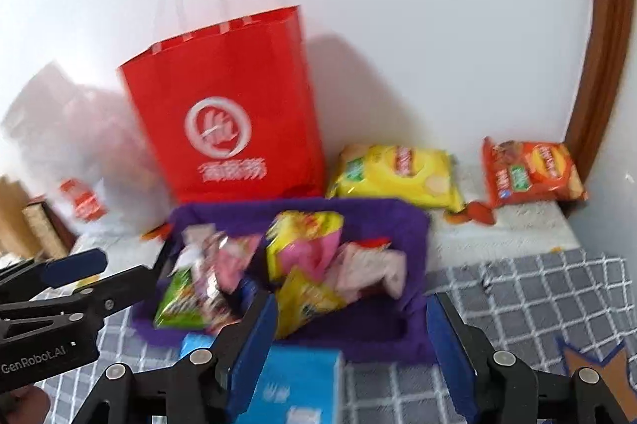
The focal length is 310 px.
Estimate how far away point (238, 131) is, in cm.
33.7
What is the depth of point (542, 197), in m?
0.427
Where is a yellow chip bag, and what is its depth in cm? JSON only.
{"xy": [416, 176], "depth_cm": 42.6}
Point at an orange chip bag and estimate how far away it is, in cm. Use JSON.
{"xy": [521, 171], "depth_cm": 42.2}
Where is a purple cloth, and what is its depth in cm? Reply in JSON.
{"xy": [378, 328], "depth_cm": 30.6}
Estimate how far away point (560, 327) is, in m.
0.285
